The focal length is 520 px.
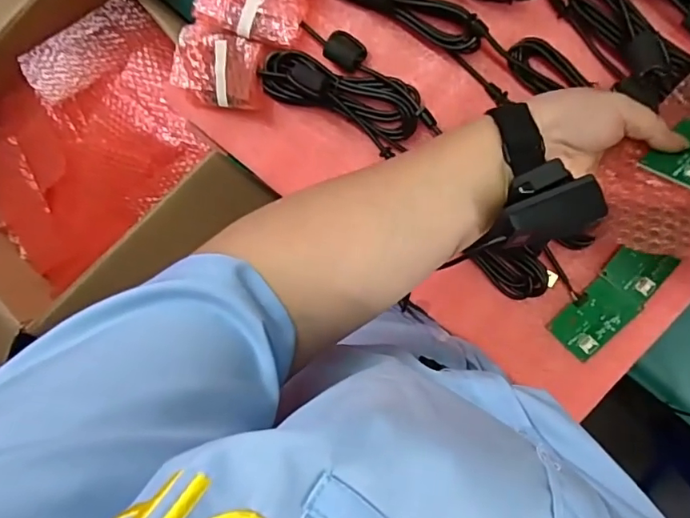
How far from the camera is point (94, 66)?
0.80 meters

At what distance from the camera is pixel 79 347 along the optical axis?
0.24 meters

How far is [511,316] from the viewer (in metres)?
0.45

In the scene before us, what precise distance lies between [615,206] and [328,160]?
254mm

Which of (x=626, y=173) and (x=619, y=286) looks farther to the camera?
(x=619, y=286)

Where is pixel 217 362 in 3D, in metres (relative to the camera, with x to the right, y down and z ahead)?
(-0.056, 0.047, 0.239)

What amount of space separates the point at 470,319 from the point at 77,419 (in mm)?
338

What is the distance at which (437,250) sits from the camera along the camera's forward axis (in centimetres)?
32.2

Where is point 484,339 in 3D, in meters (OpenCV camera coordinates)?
(0.127, 0.072, 0.453)

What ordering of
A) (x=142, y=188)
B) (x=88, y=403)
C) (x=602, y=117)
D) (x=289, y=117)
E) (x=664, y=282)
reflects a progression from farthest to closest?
(x=142, y=188) > (x=289, y=117) > (x=664, y=282) > (x=602, y=117) > (x=88, y=403)

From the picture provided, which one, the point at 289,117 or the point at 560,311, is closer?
the point at 560,311

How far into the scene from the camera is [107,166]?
782mm

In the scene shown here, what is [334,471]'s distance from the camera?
5.83 inches

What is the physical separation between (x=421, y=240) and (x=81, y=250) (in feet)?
2.26

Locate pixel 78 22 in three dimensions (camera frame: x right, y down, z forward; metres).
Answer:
(-0.378, -0.340, 0.803)

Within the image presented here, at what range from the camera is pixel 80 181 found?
80.7 centimetres

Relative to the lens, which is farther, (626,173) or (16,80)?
(16,80)

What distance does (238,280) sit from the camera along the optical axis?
27.1 centimetres

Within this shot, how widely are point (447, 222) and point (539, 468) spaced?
16.1 centimetres

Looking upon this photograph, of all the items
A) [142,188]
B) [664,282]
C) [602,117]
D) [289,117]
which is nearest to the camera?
[602,117]

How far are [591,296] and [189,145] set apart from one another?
591 millimetres

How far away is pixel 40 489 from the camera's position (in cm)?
16.1

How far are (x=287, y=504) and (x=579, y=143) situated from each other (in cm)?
29.0
